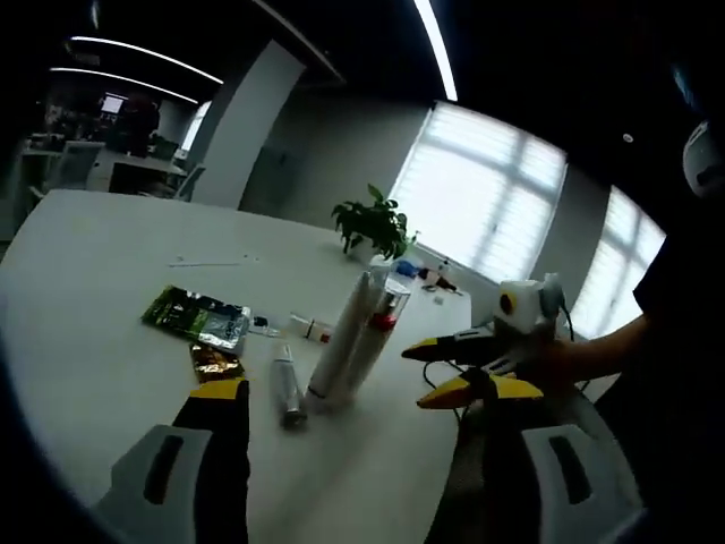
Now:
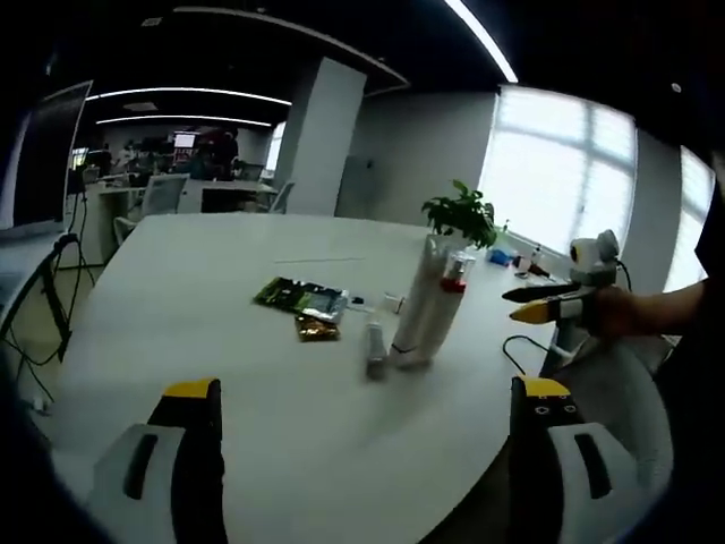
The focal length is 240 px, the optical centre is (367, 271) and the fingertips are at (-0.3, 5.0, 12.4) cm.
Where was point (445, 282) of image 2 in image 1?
[376, 317]
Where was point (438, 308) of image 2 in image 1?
[365, 346]
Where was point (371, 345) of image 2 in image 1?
[285, 389]
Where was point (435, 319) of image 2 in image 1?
[360, 357]
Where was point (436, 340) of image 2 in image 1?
[359, 379]
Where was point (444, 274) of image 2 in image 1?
[376, 309]
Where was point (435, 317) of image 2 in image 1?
[361, 356]
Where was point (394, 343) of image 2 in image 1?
[312, 386]
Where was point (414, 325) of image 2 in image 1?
[339, 368]
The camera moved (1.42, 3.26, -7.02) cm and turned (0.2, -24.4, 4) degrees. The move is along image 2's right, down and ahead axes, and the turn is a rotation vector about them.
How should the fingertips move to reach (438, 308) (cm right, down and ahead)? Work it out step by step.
In image 1: (365, 346)
Lens distortion: small
Without the rotation = (365, 346) rotated by (-0.2, 24.4, -4) degrees = (480, 351)
Parallax in y = 351 − 308 = 43 px
Pixels from centre = 351 − 271 = 80 px
Depth = (focal length × move down − pixels from centre × move ahead) / parallax = (240 × 3.26 − 80 × (-7.02)) / 43 = (782.4 − (-561.6)) / 43 = 1344 / 43 = 31.3 cm
Right of the camera ≈ 9.7 cm
Down from the camera ≈ 5.1 cm
From the fingertips = (right, down, depth) − fingertips = (9.7, 5.1, 31.3) − (-0.3, 5.0, 12.4) = (10.0, 0.1, 18.9) cm
Would closing now pinch that exact spot? no
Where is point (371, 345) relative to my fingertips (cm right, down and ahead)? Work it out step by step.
In image 1: (285, 389)
Lens distortion: too large to triangulate
Estimated depth ≈ 31.2 cm
Right of the camera ≈ 0.6 cm
Down from the camera ≈ 9.9 cm
From the fingertips = (right, down, depth) − fingertips = (0.6, 9.9, 31.2) − (-0.3, 5.0, 12.4) = (0.9, 4.9, 18.8) cm
Would closing now pinch that exact spot? no
